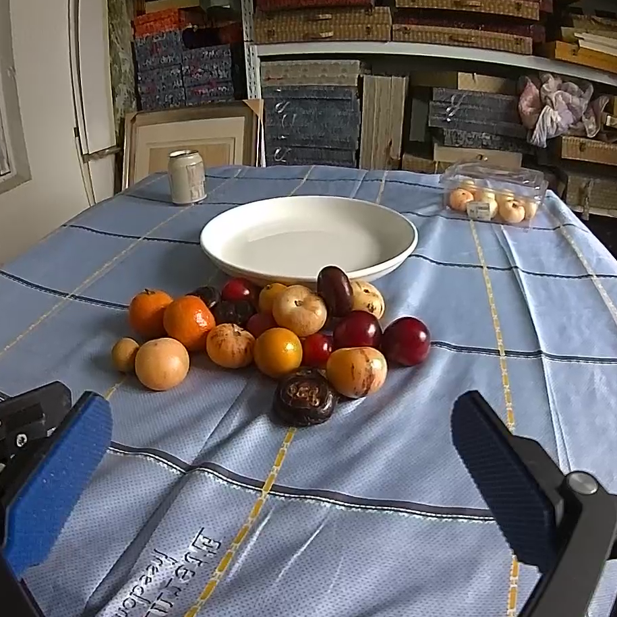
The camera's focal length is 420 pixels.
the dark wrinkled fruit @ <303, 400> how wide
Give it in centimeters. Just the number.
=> 4.4
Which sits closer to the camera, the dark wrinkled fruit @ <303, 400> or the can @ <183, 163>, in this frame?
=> dark wrinkled fruit
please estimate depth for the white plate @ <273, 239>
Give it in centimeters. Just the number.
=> 54.0
